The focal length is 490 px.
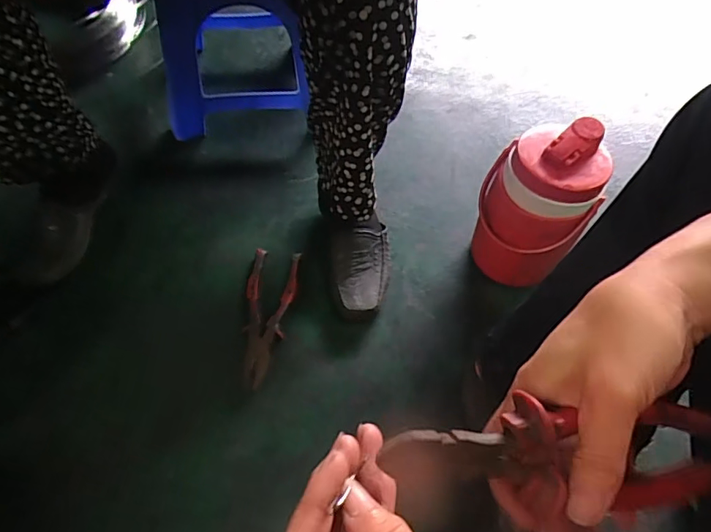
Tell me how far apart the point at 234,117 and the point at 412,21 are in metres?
0.438

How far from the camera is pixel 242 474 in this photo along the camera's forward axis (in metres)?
0.542

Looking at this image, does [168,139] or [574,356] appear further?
[168,139]

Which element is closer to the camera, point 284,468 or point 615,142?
point 284,468

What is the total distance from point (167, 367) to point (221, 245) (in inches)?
7.55

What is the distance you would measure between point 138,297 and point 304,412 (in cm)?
26.1

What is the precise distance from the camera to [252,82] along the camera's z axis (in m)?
0.919

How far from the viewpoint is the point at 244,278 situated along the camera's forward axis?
26.61 inches

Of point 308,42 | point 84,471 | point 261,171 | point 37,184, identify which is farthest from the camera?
point 261,171

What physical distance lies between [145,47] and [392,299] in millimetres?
715

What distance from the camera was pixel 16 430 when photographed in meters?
0.553

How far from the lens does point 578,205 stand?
0.540m

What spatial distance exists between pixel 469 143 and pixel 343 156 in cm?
38.7

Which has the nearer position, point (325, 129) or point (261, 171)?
point (325, 129)

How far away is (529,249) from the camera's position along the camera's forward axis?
1.923ft

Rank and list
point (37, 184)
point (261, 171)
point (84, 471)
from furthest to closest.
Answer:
point (261, 171) → point (37, 184) → point (84, 471)

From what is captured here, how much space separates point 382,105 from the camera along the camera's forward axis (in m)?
0.514

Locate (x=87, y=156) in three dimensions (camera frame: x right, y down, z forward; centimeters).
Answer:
(-36.3, -14.9, 66.4)

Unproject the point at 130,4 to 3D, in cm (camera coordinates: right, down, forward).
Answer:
(-45.1, -52.4, 98.3)

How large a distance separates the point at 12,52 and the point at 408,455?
0.595 meters

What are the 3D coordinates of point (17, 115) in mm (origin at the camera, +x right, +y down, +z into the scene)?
(-391, -174, 567)

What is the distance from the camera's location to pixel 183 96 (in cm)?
76.6

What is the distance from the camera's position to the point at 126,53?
3.071ft
